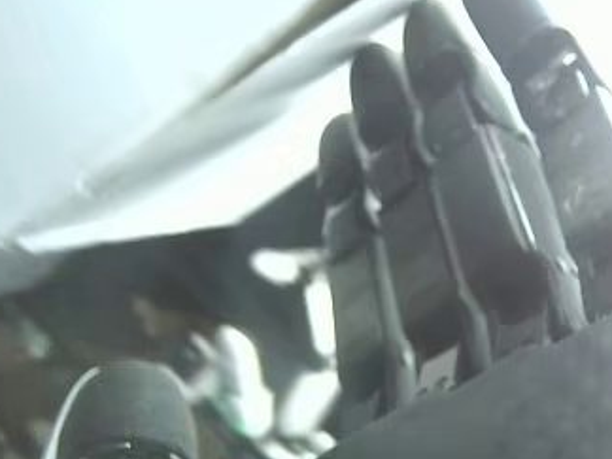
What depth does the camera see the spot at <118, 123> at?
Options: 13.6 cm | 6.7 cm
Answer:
13.6 cm
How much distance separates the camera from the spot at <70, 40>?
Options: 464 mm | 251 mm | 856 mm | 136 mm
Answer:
136 mm
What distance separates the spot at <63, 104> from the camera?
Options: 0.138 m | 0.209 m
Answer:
0.138 m
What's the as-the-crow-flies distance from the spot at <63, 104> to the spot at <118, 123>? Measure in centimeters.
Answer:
1.1 cm.
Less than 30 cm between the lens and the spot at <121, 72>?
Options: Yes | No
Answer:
Yes
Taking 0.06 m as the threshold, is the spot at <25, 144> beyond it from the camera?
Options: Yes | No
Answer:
Yes
